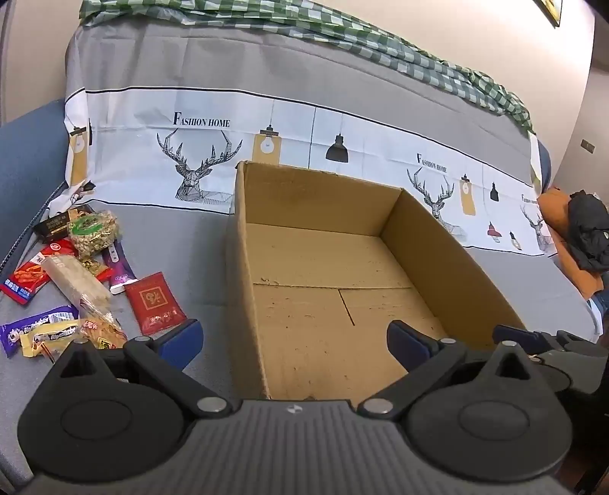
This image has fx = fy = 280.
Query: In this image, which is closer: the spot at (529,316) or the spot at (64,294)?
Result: the spot at (64,294)
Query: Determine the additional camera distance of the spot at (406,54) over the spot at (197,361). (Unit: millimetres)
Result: 319 millimeters
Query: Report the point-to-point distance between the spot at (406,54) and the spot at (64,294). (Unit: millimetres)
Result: 894 millimeters
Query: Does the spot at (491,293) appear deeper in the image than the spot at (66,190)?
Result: no
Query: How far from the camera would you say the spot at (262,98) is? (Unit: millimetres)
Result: 552 millimeters
